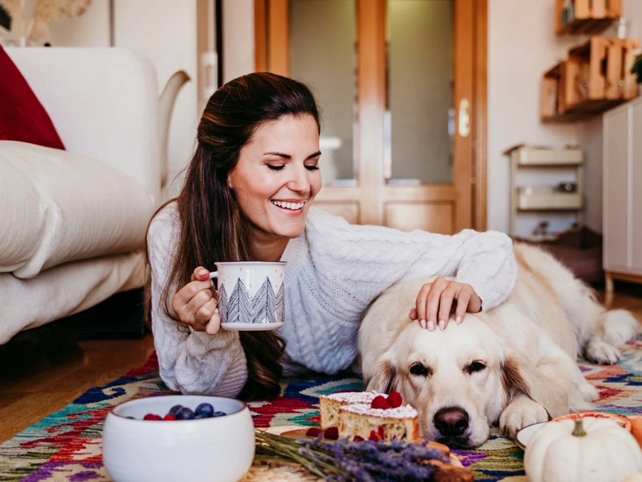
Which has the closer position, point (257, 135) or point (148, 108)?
point (257, 135)

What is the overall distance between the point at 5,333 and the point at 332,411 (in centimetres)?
77

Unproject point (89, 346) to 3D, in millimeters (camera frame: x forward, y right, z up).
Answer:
(2624, -921, -421)

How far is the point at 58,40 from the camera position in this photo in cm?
446

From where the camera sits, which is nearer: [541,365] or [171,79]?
[541,365]

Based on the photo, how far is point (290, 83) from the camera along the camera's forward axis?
157 cm

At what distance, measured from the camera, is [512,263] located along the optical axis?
1.77 metres

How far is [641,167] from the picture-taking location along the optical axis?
13.6ft

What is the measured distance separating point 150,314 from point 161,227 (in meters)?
0.32

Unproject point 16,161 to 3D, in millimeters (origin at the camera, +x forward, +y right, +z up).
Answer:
(1630, -752, 195)

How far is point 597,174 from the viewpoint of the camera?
5.70 metres

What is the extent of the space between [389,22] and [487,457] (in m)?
5.35

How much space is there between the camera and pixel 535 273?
7.51ft

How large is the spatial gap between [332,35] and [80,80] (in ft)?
12.3

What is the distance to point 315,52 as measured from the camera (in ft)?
19.9

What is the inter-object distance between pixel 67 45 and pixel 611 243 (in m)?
4.05

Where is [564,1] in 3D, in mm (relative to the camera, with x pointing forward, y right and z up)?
(5532, 2043, 2009)

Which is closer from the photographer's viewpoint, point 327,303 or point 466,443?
point 466,443

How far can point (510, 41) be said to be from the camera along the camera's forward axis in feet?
19.5

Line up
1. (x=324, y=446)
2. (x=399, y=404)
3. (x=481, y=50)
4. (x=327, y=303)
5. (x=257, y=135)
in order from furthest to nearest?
(x=481, y=50), (x=327, y=303), (x=257, y=135), (x=399, y=404), (x=324, y=446)

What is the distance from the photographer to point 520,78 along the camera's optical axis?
5974mm

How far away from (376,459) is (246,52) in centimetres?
556

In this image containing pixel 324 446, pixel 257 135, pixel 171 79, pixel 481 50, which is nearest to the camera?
pixel 324 446
